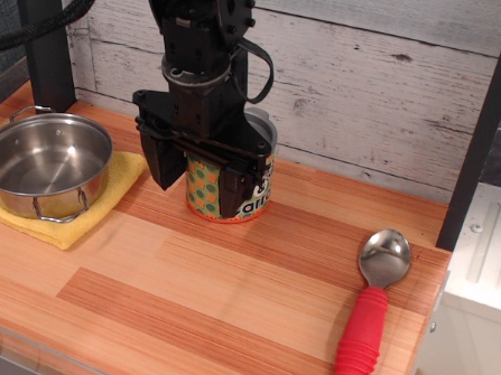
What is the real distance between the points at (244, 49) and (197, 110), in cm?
4.6
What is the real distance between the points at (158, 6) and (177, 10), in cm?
1.2
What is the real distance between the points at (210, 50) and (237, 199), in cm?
10.3
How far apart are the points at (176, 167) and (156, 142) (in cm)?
4.2
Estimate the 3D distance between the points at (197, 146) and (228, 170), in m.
0.031
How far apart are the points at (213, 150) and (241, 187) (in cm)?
3.1
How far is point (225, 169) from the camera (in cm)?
42.3
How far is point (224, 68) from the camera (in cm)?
38.4
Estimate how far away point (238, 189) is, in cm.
42.5
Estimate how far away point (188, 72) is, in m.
0.383
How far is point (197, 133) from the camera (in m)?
0.416
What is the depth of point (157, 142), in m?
0.446
